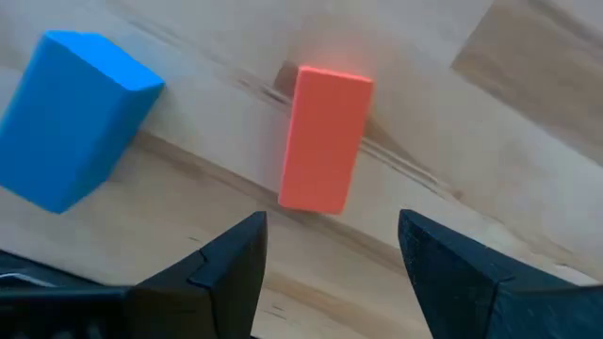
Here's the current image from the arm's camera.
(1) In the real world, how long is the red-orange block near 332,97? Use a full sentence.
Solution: At full length, the red-orange block near 332,97 measures close to 0.060m.
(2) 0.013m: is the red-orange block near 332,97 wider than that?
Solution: Yep
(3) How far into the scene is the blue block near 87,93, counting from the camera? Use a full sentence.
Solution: Looking through the camera, the blue block near 87,93 is about 0.100m away.
